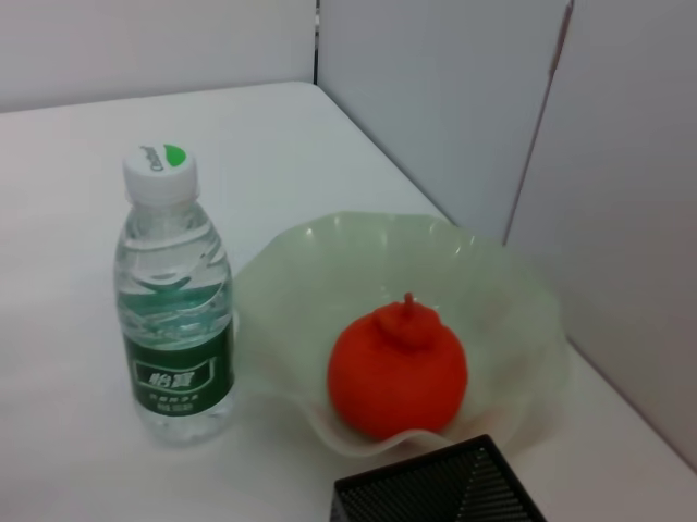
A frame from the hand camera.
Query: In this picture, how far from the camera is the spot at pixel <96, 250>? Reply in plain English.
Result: In camera coordinates, the spot at pixel <96, 250> has a depth of 52.9cm.
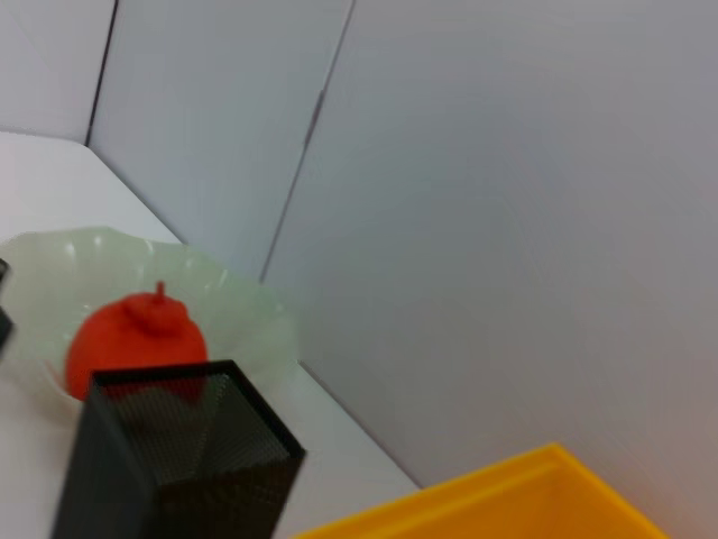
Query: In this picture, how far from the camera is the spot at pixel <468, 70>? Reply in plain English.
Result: In camera coordinates, the spot at pixel <468, 70> has a depth of 45.0cm.
